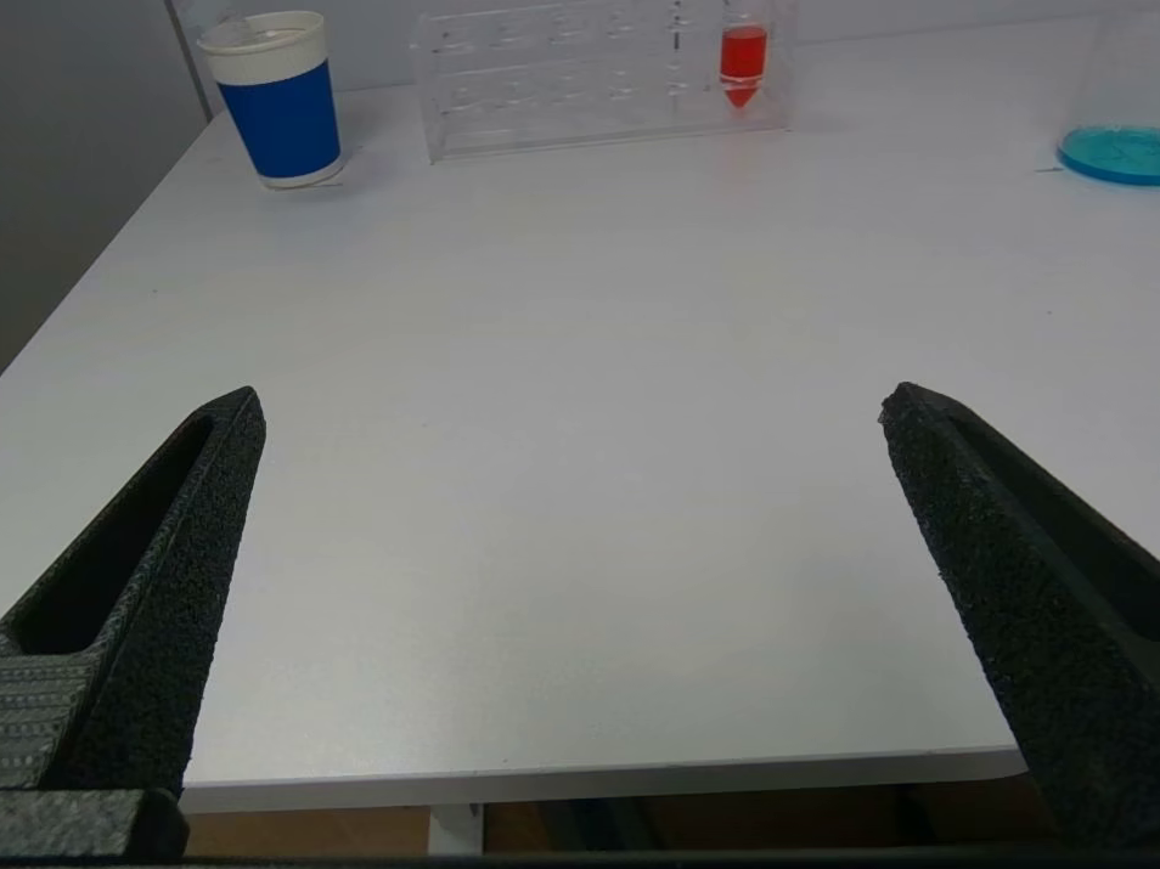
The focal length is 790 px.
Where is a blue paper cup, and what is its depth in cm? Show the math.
Location: (265, 52)
Endpoints: (228, 107), (331, 93)
Size in the image = √((331 - 228)² + (107 - 93)²) = 104 px
Physical size ≈ 6.4 cm
Depth = focal length · physical size / size in the image = 790 · 6.4 / 104 = 48.6 cm
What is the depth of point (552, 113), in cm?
53.3
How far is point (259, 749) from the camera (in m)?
0.227
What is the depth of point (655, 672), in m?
0.230
